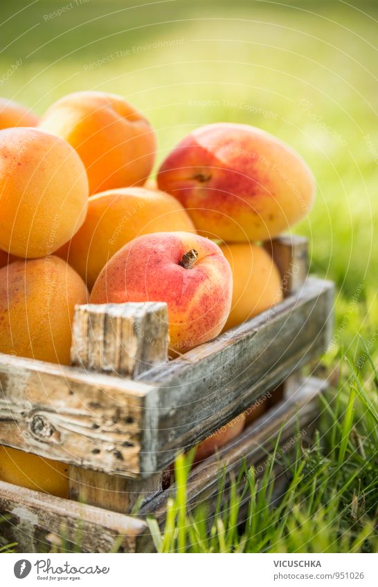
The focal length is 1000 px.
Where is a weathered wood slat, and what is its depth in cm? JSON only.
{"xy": [238, 367], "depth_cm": 33.4}
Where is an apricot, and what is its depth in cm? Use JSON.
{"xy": [238, 182], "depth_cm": 36.1}
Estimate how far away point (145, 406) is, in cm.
28.6
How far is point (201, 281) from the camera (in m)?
0.307
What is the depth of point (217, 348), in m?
0.320
